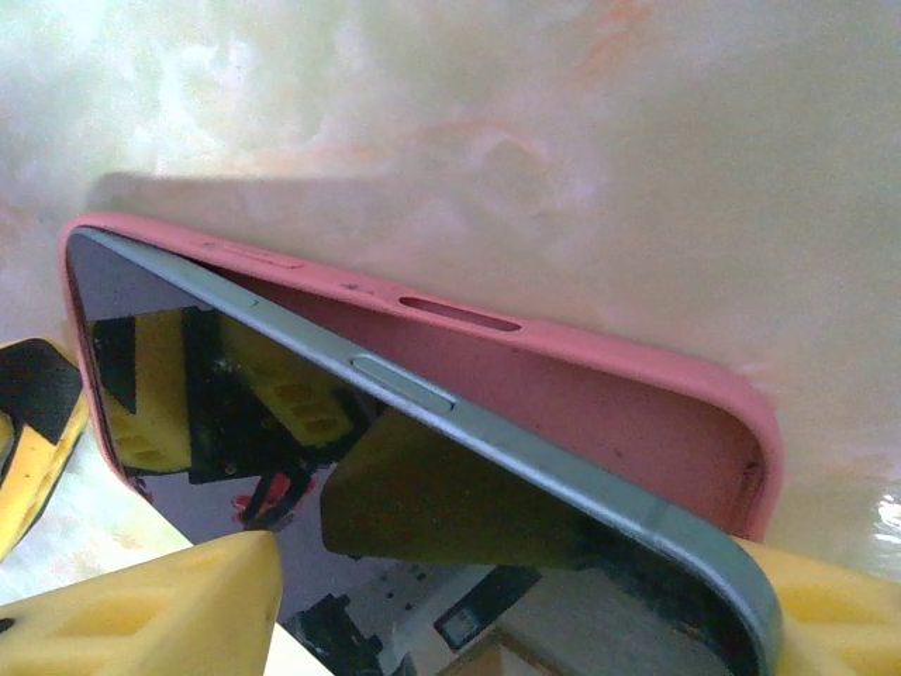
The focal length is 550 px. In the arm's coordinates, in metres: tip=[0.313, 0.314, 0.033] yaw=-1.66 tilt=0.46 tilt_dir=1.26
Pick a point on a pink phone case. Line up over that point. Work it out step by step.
Pink phone case: at (670, 421)
Going straight down, the gripper lands at: (505, 492)
Offset right in the picture ≈ 0.029 m
Offset up in the picture ≈ 0.023 m
Picture right, in the arm's axes = (cos(yaw), sin(yaw)) = (cos(-1.66), sin(-1.66)) = (-0.089, -0.996)
Picture up, in the arm's axes = (-sin(yaw), cos(yaw)) = (0.996, -0.089)
Move = offset right × picture right + offset up × picture up = 0.029 × (-0.089, -0.996) + 0.023 × (0.996, -0.089) = (0.020, -0.031) m
Goal = tip + move = (0.313, 0.314) + (0.020, -0.031) = (0.333, 0.283) m
Length of the move = √(0.020² + (-0.031)²) = 0.037 m
Already lined up (within 0.02 m)? 0.037 ≥ 0.02, so no
